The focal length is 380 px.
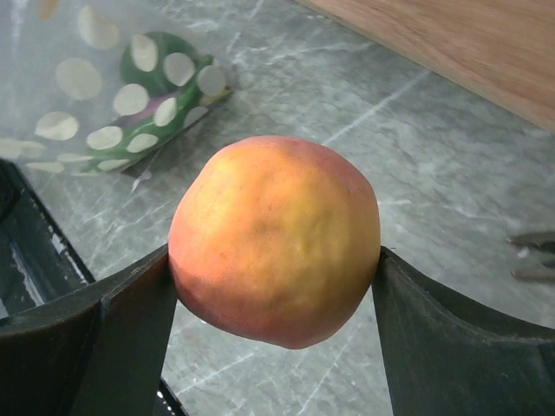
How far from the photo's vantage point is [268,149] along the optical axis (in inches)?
4.66

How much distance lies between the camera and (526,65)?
0.256 m

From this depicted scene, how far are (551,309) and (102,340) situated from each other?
263mm

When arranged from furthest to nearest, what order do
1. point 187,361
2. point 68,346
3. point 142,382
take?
1. point 187,361
2. point 142,382
3. point 68,346

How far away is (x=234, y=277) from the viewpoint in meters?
0.109

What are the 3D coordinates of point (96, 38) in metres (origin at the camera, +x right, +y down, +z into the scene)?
(-0.129, -0.121, 0.271)

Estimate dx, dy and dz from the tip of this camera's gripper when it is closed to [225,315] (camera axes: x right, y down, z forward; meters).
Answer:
(-0.015, 0.015, -0.035)

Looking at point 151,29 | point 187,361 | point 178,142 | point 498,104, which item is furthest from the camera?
point 178,142

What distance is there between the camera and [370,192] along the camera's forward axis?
0.125m

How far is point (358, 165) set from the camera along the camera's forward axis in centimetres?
31.2

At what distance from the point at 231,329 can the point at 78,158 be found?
28.7 centimetres

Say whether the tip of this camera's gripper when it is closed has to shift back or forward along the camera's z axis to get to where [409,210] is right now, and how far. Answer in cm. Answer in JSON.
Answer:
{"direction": "forward", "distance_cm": 13.6}

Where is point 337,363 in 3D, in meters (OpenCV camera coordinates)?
(0.046, 0.120, 0.288)

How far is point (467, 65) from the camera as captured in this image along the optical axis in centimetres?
27.5

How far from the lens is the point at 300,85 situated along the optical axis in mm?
354

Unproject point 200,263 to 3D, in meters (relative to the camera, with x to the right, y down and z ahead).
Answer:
(-0.023, 0.017, 0.112)

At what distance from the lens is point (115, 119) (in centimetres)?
31.4

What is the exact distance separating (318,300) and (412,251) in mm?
189

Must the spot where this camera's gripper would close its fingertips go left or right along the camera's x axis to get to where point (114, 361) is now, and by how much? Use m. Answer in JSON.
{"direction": "left", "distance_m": 0.038}

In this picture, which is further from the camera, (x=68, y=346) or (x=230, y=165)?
(x=230, y=165)

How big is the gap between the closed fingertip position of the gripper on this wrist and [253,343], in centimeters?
20.1

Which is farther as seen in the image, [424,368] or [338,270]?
[338,270]

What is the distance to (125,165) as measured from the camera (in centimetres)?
39.8

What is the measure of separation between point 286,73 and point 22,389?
13.62 inches

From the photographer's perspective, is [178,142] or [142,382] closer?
[142,382]

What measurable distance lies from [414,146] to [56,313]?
27.3cm

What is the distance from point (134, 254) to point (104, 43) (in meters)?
0.217
